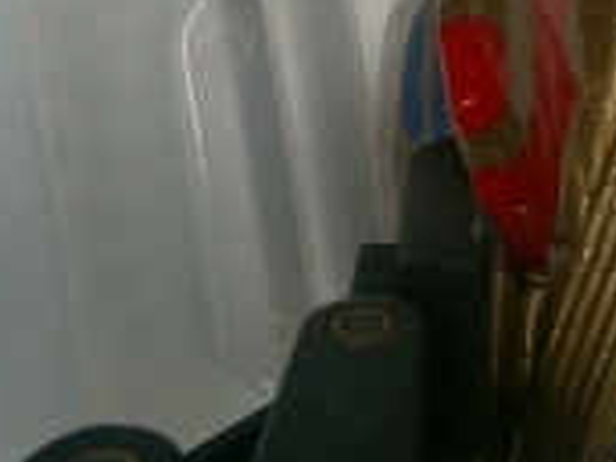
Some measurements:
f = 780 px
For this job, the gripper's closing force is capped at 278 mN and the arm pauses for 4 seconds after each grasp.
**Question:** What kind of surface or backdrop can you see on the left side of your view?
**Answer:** It is a smooth, translucent or pale grey plastic-like surface with molded ridges.

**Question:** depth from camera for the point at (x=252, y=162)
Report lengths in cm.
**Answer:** 24.6 cm.

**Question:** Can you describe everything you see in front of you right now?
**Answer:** Dark gripper parts with round pivots reach up from the bottom of the view. On the right is a shiny, crinkled wrapper in gold and red with a bit of blue, close to the gripper. Behind and to the left is a pale, see-through plastic-looking piece with ridges.

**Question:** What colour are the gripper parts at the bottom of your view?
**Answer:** Black or very dark grey

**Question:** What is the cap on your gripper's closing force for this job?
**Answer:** 278 mN

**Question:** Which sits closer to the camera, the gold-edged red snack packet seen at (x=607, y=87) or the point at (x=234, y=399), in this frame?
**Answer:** The gold-edged red snack packet seen at (x=607, y=87).

